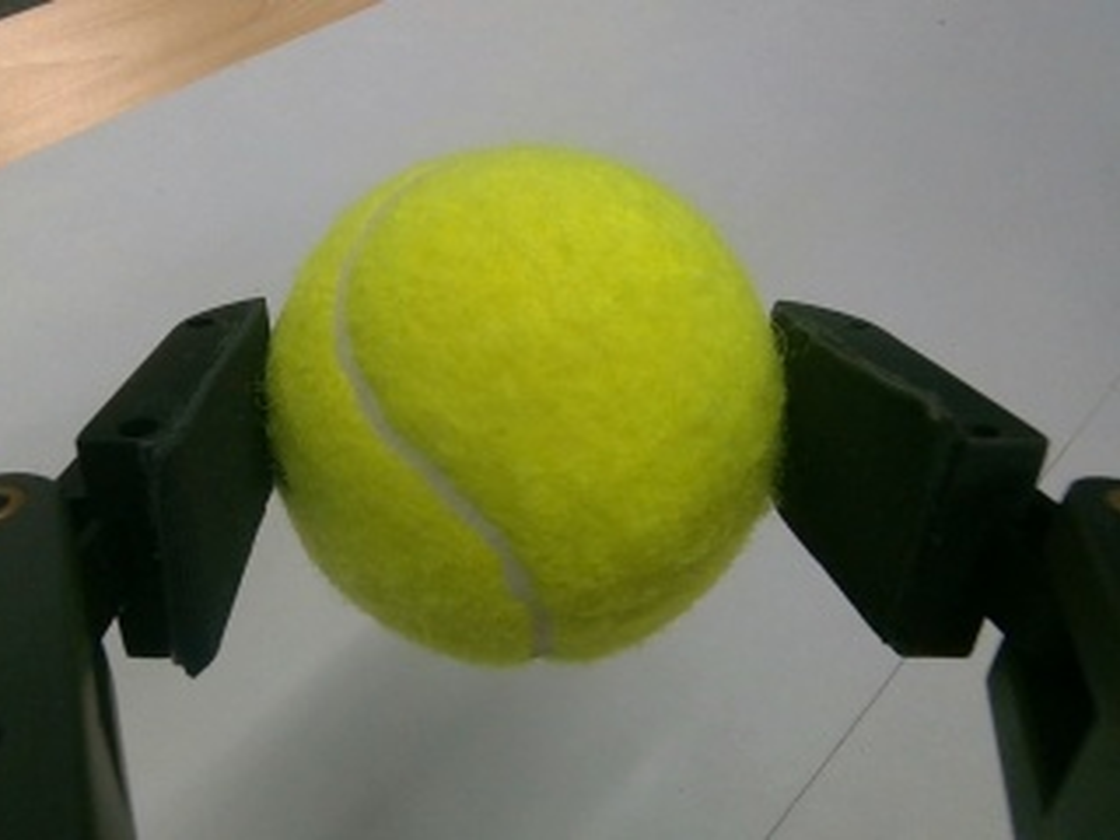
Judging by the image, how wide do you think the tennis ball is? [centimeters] 6.6 centimeters
